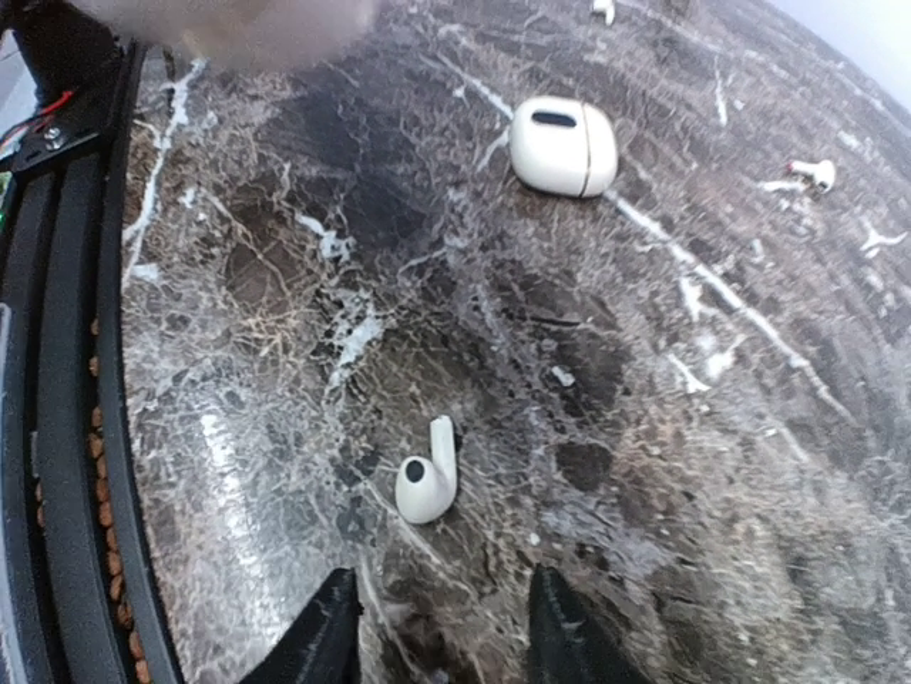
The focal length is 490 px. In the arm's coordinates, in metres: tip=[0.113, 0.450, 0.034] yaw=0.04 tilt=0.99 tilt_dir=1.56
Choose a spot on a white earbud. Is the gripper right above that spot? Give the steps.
White earbud: pixel (424, 483)
Spot straight below the gripper: (437, 595)
Offset right in the image ≈ -0.003 m
Offset up in the image ≈ 0.027 m
Image right, in the arm's axes = (cos(yaw), sin(yaw)) = (cos(0.04), sin(0.04)) = (0.999, 0.040)
Image up, in the arm's axes = (-sin(yaw), cos(yaw)) = (-0.040, 0.999)
Move = offset right × image right + offset up × image up = -0.003 × (0.999, 0.040) + 0.027 × (-0.040, 0.999) = (-0.004, 0.027) m
Target = tip + move = (0.113, 0.450) + (-0.004, 0.027) = (0.109, 0.477) m
Distance to move = √((-0.004)² + 0.027²) = 0.027 m
Lined up (within 0.02 m)? 0.027 ≥ 0.02, so no
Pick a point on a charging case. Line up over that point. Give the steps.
Charging case: pixel (561, 138)
Spot straight below the gripper: (437, 595)
Offset right in the image ≈ 0.047 m
Offset up in the image ≈ 0.155 m
Image right, in the arm's axes = (cos(yaw), sin(yaw)) = (cos(0.04), sin(0.04)) = (0.999, 0.040)
Image up, in the arm's axes = (-sin(yaw), cos(yaw)) = (-0.040, 0.999)
Move = offset right × image right + offset up × image up = 0.047 × (0.999, 0.040) + 0.155 × (-0.040, 0.999) = (0.041, 0.157) m
Target = tip + move = (0.113, 0.450) + (0.041, 0.157) = (0.154, 0.607) m
Distance to move = √(0.041² + 0.157²) = 0.162 m
Already lined up (within 0.02 m)? 0.162 ≥ 0.02, so no
